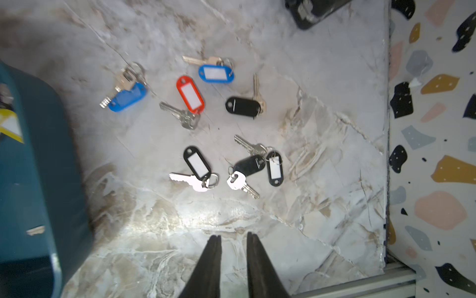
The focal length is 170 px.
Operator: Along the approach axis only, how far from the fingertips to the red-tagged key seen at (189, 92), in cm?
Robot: Roughly 16.1 cm
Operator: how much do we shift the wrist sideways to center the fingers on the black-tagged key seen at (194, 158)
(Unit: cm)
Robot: Left by 5.6 cm
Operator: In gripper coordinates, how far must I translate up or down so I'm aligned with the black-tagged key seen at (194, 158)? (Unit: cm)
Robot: Down by 2.4 cm
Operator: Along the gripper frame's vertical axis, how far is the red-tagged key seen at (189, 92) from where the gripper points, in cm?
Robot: Up by 5.1 cm
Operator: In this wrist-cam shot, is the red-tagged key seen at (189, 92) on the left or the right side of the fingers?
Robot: Left
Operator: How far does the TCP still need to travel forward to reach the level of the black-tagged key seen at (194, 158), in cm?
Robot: Roughly 13.2 cm
